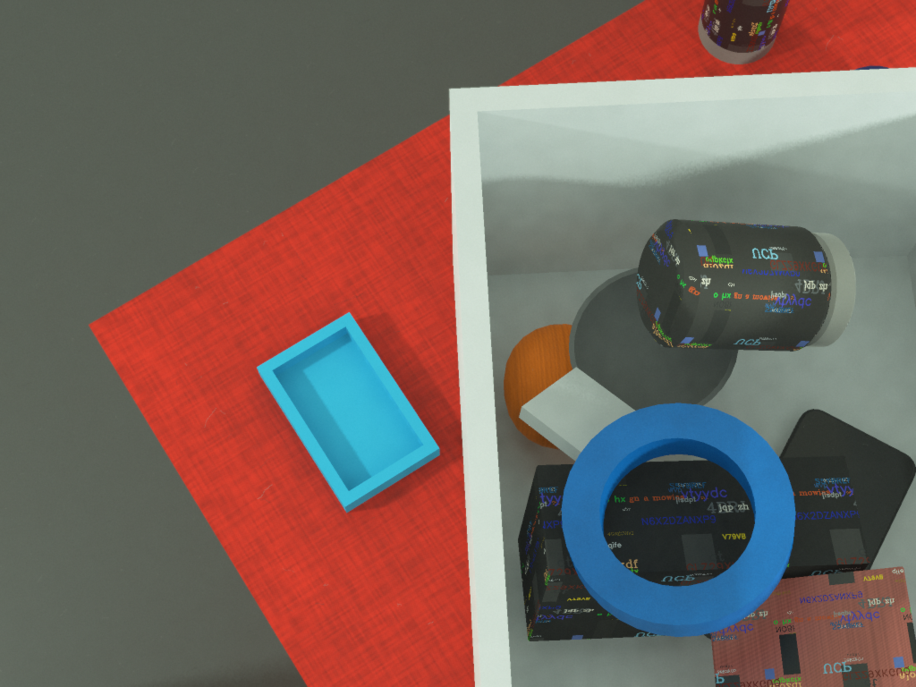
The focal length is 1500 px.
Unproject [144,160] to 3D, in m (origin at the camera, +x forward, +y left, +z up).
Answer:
(1.711, 0.358, 0.209)

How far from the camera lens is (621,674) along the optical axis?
2.825 ft

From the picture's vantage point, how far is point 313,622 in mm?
875

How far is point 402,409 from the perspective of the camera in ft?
2.959

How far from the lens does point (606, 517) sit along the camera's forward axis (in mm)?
773

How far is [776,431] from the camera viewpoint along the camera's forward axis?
2.981ft

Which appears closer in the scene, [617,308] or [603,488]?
[603,488]

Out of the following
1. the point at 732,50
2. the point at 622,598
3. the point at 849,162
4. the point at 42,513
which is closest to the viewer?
the point at 622,598

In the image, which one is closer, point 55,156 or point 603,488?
point 603,488

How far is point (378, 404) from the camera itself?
3.004 ft

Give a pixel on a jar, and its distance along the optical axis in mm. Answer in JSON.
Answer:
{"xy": [744, 286], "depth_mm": 758}

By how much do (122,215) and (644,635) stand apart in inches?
40.39

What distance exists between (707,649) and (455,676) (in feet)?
0.479

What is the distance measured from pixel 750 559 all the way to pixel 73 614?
3.263 ft

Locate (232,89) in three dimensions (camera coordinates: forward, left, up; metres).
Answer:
(1.741, 0.263, 0.296)

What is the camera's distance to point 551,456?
2.967 feet

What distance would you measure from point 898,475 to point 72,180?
3.622ft

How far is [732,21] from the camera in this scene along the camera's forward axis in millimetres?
951
